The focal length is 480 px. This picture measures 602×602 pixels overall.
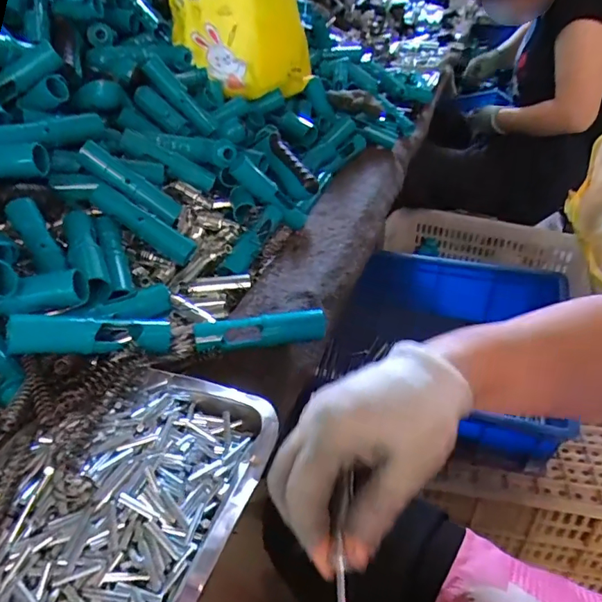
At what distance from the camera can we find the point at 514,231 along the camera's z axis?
1.31m

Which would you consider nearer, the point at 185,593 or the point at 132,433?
the point at 185,593

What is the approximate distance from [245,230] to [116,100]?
0.24 meters

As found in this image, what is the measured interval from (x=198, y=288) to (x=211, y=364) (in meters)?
0.12

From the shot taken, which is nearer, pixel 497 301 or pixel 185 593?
pixel 185 593

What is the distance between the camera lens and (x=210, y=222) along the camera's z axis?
598 millimetres

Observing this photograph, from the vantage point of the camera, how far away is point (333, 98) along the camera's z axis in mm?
853

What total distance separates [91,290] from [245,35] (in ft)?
1.79

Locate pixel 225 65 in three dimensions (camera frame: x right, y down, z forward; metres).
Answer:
(-0.115, -0.358, 0.735)

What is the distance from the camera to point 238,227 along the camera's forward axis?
59.3 cm

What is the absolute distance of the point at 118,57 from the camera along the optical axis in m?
0.70

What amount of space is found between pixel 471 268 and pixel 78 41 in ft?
2.26

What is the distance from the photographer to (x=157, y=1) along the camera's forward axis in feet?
2.48

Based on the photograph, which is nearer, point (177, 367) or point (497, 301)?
point (177, 367)

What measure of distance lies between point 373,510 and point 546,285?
70.8 centimetres

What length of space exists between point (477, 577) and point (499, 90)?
1.92m

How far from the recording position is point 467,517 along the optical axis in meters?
0.74

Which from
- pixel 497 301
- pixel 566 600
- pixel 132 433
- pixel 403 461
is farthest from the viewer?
pixel 497 301

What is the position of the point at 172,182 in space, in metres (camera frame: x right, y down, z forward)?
(-0.164, -0.151, 0.614)

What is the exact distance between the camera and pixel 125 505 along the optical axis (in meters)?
0.30

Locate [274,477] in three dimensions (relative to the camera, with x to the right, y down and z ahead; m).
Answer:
(-0.015, 0.096, 0.263)

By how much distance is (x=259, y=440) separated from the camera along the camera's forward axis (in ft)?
1.13

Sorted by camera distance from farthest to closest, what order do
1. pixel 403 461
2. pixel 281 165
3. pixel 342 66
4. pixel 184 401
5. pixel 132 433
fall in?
1. pixel 342 66
2. pixel 281 165
3. pixel 184 401
4. pixel 132 433
5. pixel 403 461
